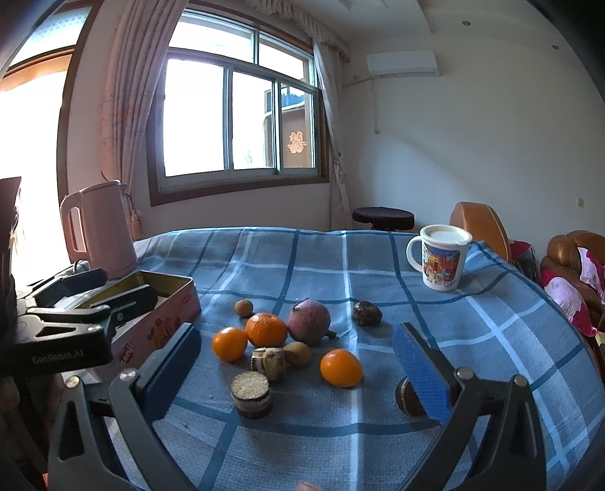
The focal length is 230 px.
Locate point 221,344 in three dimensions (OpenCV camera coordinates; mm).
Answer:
(-77, 89, 219)

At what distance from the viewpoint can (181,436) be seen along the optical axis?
0.432 feet

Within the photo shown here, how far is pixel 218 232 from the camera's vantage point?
1.766 feet

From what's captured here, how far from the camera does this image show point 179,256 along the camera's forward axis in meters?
0.496

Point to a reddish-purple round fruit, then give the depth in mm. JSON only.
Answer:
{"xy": [309, 321], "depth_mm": 235}

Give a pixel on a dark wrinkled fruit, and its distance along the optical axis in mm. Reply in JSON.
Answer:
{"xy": [367, 312], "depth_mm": 274}

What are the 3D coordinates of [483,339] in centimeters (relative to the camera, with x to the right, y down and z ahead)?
(24.2, 10.4, 21.2)

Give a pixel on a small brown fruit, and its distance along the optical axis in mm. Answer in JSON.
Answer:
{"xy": [243, 307], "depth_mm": 304}

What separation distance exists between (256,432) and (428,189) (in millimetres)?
2544

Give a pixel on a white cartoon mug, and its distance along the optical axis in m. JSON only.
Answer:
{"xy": [441, 261], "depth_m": 0.325}

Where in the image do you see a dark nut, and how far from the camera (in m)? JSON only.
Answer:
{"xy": [408, 397], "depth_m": 0.146}

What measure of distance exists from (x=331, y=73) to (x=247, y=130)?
1.231 m

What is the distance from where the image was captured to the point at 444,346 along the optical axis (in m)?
0.222

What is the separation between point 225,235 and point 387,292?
37.6 centimetres

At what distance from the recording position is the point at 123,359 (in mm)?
179

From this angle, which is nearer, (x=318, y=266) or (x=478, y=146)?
(x=318, y=266)

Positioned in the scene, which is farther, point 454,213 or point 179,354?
point 454,213

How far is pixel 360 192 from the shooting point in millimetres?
2580

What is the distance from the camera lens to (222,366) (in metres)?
0.219

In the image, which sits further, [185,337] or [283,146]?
[283,146]

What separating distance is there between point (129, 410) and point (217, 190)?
154.6 centimetres

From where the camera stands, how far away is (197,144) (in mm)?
1320

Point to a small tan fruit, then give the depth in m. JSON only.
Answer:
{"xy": [298, 353], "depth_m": 0.216}
